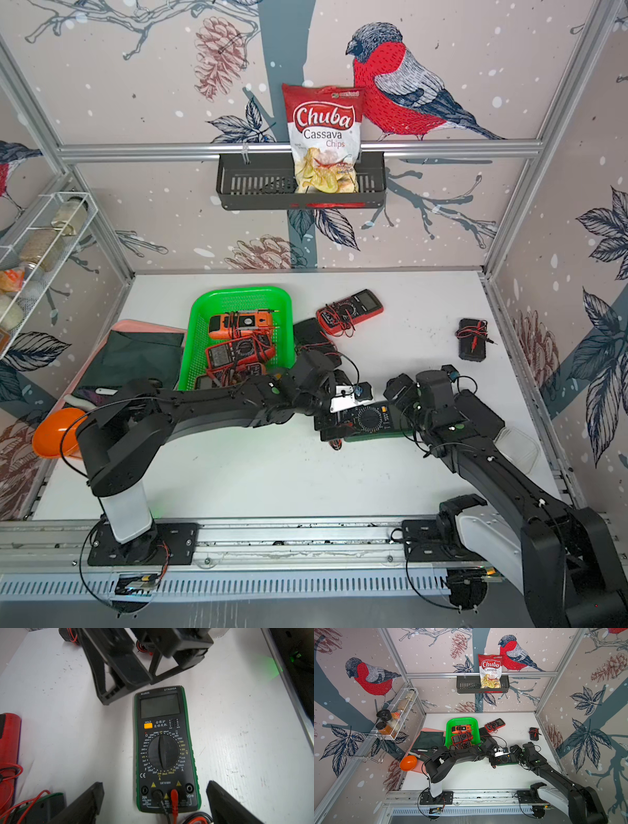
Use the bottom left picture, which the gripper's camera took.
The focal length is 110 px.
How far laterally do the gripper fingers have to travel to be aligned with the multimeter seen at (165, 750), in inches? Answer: right by 0.6 in
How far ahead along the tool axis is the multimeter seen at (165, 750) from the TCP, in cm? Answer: about 5.6 cm
